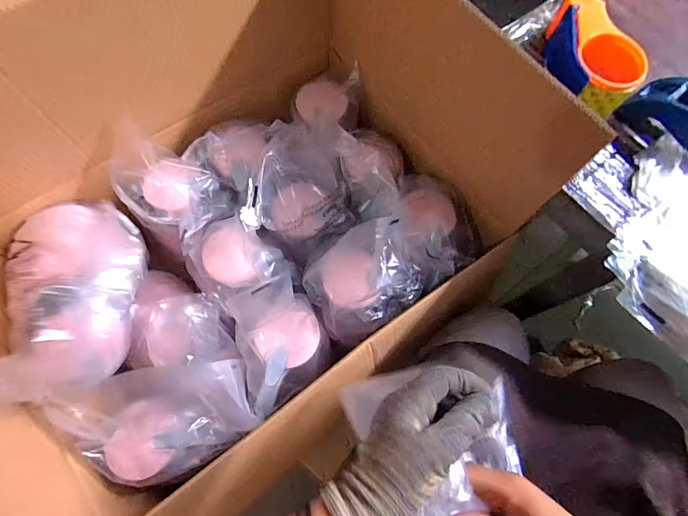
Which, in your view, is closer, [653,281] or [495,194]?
[653,281]

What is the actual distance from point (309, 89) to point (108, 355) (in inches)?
20.00

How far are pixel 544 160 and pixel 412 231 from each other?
195 mm

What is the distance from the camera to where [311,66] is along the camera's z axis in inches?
26.08

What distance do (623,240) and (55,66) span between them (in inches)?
26.40

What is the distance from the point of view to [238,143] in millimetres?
611

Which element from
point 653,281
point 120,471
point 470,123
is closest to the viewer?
point 653,281

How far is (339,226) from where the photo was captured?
60.3 cm

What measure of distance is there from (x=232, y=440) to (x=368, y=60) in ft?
1.935

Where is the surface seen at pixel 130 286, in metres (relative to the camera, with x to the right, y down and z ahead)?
(-0.257, 0.035, 0.481)

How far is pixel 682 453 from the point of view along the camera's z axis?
437 mm

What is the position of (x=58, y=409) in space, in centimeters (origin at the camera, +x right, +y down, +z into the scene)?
(-31.6, 16.8, 44.2)

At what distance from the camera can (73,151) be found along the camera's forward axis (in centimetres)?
55.2

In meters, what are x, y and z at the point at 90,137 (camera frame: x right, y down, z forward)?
(-0.349, -0.167, 0.552)

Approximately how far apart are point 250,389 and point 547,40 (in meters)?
0.608

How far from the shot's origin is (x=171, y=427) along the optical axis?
476 millimetres

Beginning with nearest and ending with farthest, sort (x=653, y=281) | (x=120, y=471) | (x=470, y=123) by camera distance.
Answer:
(x=653, y=281) → (x=120, y=471) → (x=470, y=123)

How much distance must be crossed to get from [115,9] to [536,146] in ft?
1.670

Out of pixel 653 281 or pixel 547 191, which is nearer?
pixel 653 281

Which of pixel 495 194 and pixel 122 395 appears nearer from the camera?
pixel 122 395

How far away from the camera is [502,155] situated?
524 mm

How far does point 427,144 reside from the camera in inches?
25.05

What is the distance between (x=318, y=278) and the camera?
1.882 feet
